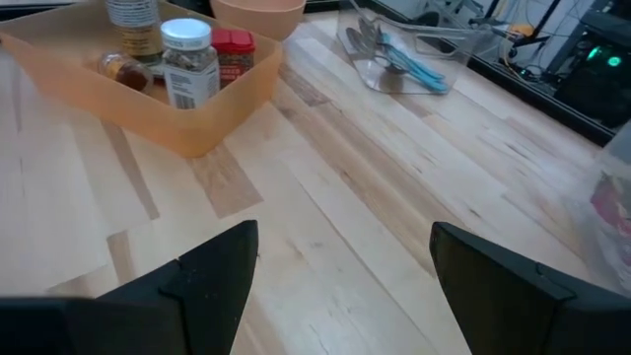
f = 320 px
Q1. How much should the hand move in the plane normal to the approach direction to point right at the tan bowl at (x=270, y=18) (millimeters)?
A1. The sideways and vertical offset from the gripper's axis to the tan bowl at (x=270, y=18) is 76 millimeters left and 112 millimeters up.

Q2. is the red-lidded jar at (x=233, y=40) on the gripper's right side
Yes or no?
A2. No.

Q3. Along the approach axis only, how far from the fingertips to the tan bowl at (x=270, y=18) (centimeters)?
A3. Depth-wise, along the approach, the tan bowl at (x=270, y=18) lies in front of the fingers by 41.5 centimeters.

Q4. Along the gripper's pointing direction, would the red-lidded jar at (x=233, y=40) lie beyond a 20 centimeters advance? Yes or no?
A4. Yes.

